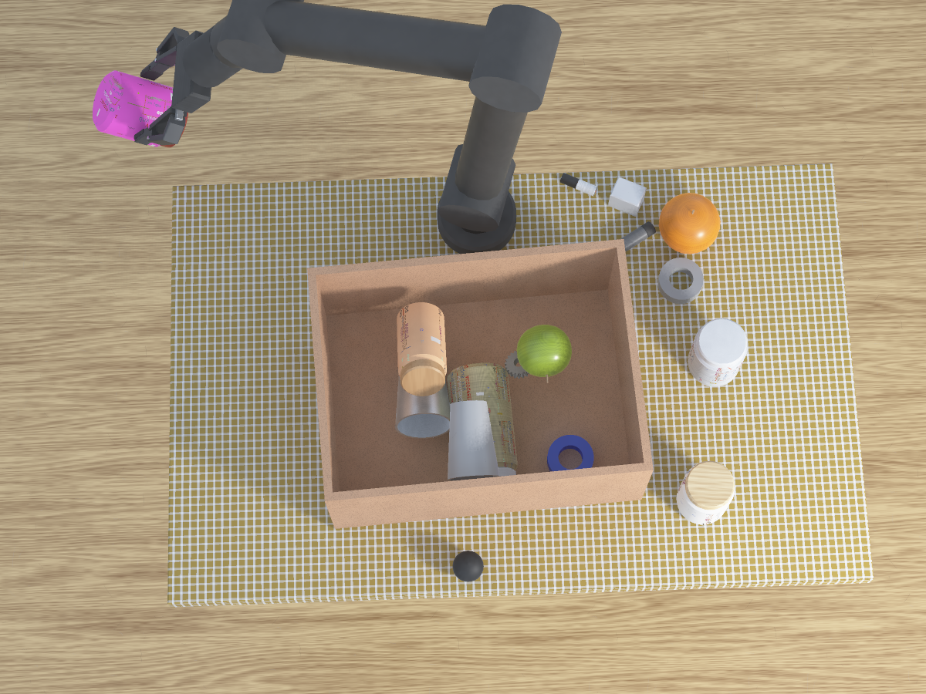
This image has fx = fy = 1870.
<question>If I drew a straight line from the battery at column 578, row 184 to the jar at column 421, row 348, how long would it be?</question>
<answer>0.37m.</answer>
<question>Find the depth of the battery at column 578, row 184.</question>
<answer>2.54m.</answer>
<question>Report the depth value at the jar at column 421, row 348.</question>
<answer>2.33m.</answer>
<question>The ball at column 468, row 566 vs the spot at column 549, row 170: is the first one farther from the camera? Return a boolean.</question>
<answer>False</answer>
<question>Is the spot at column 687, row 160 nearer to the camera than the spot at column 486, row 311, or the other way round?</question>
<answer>The spot at column 486, row 311.</answer>
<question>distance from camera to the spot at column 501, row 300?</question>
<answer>2.51m.</answer>
